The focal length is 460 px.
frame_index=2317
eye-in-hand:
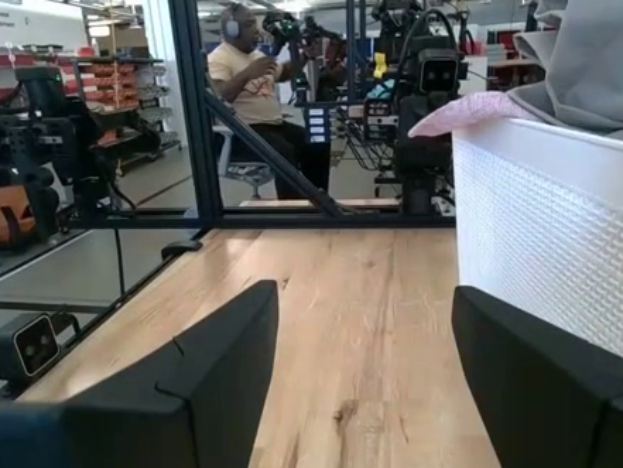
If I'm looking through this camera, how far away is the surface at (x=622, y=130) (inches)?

9 inches

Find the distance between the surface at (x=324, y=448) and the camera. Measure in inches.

13 inches

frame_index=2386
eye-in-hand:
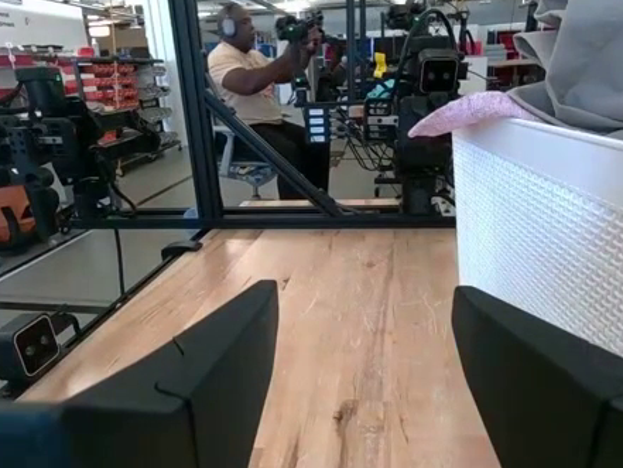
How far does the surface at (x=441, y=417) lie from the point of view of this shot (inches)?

14 inches

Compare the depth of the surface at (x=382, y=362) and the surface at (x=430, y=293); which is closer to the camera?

the surface at (x=382, y=362)

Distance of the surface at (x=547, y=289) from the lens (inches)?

9 inches

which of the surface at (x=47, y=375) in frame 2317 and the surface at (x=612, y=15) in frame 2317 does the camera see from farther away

the surface at (x=47, y=375) in frame 2317

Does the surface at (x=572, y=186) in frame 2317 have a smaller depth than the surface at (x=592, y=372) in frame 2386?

no

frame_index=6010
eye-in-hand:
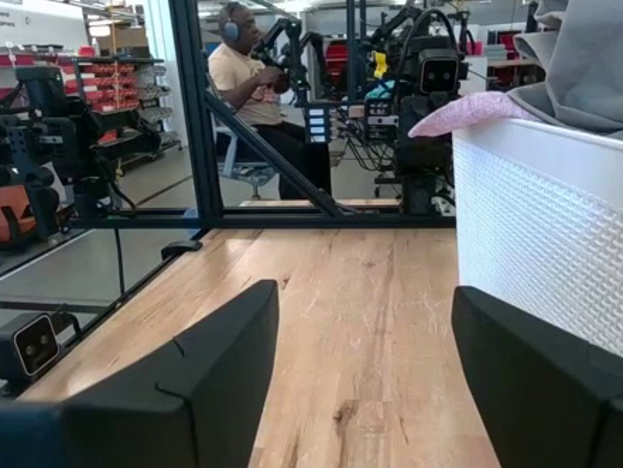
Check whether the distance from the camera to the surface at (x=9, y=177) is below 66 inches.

yes

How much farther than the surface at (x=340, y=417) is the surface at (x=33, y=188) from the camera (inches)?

12 inches

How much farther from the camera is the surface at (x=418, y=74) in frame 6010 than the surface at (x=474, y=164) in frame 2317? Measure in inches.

9 inches

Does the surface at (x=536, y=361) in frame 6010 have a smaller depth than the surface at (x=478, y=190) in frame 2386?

yes

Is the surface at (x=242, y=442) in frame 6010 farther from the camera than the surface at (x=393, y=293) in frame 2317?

no

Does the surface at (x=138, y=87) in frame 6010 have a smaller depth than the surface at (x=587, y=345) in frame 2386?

no

